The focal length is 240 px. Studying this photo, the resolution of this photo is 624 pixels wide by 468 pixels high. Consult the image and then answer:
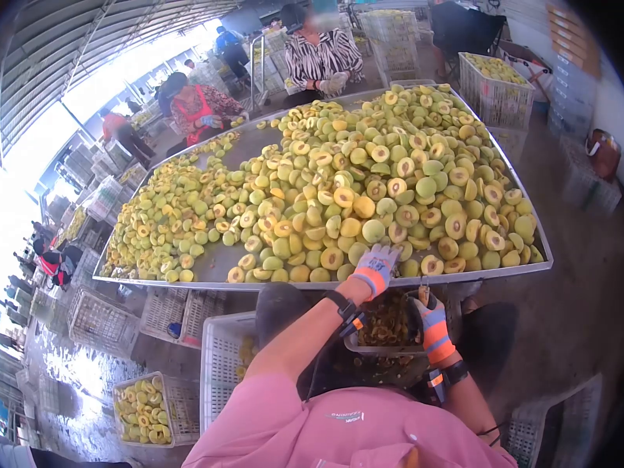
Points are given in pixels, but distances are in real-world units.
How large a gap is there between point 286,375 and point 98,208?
339.6 centimetres

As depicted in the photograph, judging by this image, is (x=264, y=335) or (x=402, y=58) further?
(x=402, y=58)

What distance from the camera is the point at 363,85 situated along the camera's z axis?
1.664 metres

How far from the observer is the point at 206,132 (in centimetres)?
175.8

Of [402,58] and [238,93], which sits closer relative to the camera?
[402,58]

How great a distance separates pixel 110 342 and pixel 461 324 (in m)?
2.234

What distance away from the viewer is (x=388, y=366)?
82.5cm

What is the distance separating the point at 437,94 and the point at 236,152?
115.2cm

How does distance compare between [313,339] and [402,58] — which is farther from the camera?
[402,58]

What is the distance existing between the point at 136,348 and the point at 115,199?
2228 millimetres

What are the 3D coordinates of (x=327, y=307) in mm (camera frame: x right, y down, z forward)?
(31, 138, 437)

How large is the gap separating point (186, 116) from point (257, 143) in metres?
0.878

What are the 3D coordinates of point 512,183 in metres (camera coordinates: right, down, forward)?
(0.716, -0.190, 0.615)

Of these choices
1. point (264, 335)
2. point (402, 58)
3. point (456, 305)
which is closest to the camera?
point (264, 335)

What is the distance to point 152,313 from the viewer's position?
1080 mm

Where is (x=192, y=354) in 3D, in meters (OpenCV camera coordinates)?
(-0.683, 0.692, 1.137)

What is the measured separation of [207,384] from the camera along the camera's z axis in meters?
0.719

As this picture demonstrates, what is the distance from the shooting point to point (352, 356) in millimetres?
878

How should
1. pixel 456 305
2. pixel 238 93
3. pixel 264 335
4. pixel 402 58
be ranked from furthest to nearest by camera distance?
pixel 238 93 > pixel 402 58 > pixel 456 305 > pixel 264 335

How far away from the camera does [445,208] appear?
1.892 ft

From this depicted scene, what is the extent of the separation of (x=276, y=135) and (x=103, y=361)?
237.8cm

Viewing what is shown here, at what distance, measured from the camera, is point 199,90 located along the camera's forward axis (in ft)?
5.152

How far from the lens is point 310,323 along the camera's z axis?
40.8cm
